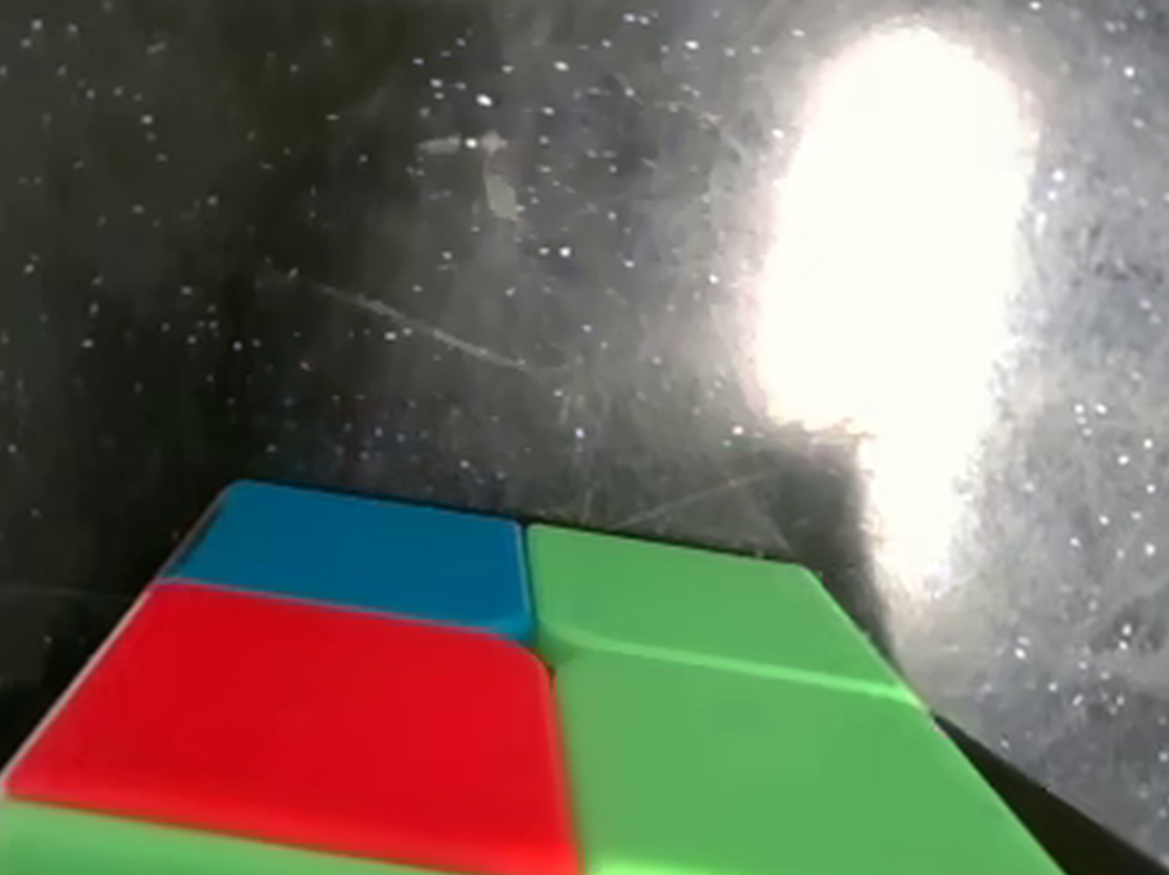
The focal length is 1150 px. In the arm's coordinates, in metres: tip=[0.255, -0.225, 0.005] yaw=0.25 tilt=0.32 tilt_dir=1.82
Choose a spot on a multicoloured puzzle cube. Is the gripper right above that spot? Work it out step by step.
Multicoloured puzzle cube: pixel (453, 750)
Going straight down, the gripper lands at: (484, 704)
Offset right in the image ≈ -0.002 m
Offset up in the image ≈ 0.018 m (as if seen from straight overhead; perspective puts the point's pixel below the landing spot)
Image right, in the arm's axes = (cos(yaw), sin(yaw)) = (cos(0.25), sin(0.25)) = (0.969, 0.247)
Image up, in the arm's axes = (-sin(yaw), cos(yaw)) = (-0.247, 0.969)
Move = offset right × image right + offset up × image up = -0.002 × (0.969, 0.247) + 0.018 × (-0.247, 0.969) = (-0.006, 0.017) m
Target = tip + move = (0.255, -0.225) + (-0.006, 0.017) = (0.249, -0.208) m
Distance to move = √((-0.006)² + 0.017²) = 0.018 m
Lined up (within 0.02 m)? 0.018 < 0.02, so yes
